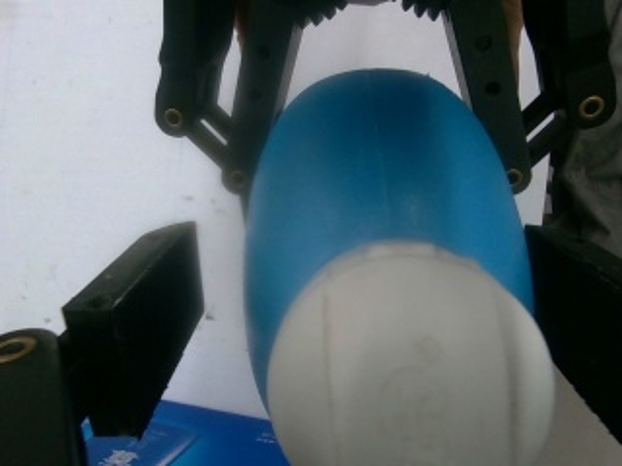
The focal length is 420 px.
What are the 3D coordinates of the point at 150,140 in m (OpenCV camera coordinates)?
(-0.141, -0.081, 0.372)

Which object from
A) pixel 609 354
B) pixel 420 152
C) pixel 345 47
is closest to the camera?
pixel 420 152

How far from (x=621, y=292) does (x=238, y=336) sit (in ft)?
1.032

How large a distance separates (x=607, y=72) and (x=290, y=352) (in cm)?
7.7

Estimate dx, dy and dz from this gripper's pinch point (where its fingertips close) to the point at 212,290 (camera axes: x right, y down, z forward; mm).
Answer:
(-95, 41, 248)

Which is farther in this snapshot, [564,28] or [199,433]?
[199,433]

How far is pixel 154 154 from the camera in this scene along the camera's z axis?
0.371 metres

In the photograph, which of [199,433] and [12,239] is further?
[12,239]

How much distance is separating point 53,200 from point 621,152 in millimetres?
539

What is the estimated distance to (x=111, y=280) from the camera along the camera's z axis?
0.281 ft

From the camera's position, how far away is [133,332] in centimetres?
8.3

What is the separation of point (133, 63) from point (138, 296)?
14.02 inches

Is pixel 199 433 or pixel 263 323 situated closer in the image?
pixel 263 323

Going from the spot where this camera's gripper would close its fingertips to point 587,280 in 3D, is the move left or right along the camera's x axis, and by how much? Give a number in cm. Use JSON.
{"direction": "right", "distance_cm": 4.5}

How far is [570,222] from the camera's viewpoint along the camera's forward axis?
16.91 inches

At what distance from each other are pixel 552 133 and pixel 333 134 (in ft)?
0.164

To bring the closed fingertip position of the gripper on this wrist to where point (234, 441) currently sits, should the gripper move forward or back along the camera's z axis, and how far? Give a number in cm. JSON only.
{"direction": "forward", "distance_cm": 19.7}

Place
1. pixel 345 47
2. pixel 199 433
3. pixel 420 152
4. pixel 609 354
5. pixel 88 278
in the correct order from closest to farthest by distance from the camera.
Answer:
pixel 420 152 < pixel 609 354 < pixel 199 433 < pixel 345 47 < pixel 88 278

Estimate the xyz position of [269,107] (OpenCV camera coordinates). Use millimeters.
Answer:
(-9, -26, 89)

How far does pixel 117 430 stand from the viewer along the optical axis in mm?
85

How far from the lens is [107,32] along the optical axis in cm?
38.0

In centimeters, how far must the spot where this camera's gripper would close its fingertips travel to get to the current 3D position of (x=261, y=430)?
27.0

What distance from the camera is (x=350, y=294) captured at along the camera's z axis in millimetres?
46

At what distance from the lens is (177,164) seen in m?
0.368

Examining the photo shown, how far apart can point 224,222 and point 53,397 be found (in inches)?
11.93

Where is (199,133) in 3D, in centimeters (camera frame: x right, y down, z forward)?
(-2.5, -2.2, 9.5)

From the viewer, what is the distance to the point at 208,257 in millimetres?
362
